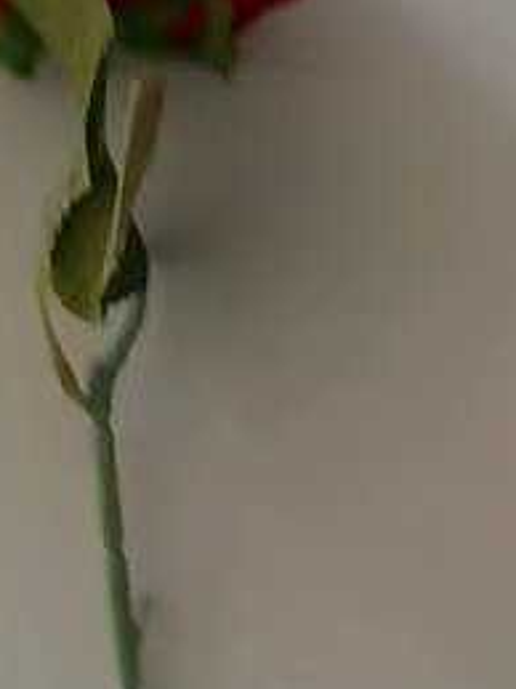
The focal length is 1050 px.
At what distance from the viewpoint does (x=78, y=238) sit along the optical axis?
0.228 meters

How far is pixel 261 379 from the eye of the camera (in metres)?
0.254

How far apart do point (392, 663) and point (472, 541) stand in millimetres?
34

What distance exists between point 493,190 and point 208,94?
0.245 feet

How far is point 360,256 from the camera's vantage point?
0.254 m

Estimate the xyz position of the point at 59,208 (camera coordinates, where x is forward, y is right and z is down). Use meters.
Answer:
(0.224, -0.041, -0.028)

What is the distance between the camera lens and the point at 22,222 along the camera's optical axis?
0.272 metres

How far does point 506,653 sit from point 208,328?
4.13 inches

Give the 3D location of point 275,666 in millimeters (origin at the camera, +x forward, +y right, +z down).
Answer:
(243, 4, 76)

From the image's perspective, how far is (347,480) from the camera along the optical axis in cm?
24.6

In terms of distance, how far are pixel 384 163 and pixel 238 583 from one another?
107 millimetres

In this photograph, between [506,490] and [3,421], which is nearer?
[506,490]

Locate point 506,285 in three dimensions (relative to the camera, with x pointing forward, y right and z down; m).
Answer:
(0.246, 0.059, -0.014)

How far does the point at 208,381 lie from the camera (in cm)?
25.6

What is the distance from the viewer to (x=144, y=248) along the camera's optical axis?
0.849 ft

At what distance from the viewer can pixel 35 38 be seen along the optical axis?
0.256 m

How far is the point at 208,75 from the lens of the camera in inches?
10.53

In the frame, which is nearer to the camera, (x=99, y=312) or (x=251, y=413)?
(x=99, y=312)

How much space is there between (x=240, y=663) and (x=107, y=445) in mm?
61

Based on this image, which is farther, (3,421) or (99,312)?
(3,421)

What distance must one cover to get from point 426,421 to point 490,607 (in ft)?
0.151
